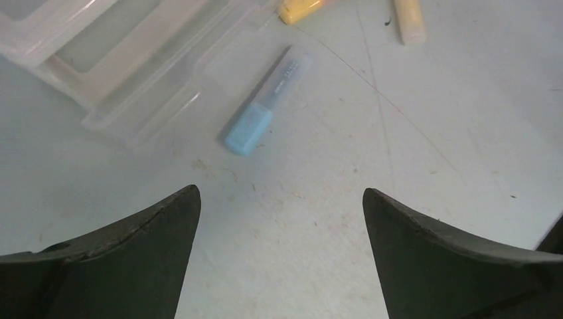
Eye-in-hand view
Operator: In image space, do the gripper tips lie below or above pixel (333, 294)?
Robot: above
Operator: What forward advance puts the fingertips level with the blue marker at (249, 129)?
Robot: 9.4 cm
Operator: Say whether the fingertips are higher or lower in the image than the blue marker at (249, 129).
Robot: lower
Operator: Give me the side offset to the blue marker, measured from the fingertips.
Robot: 2.7 cm left
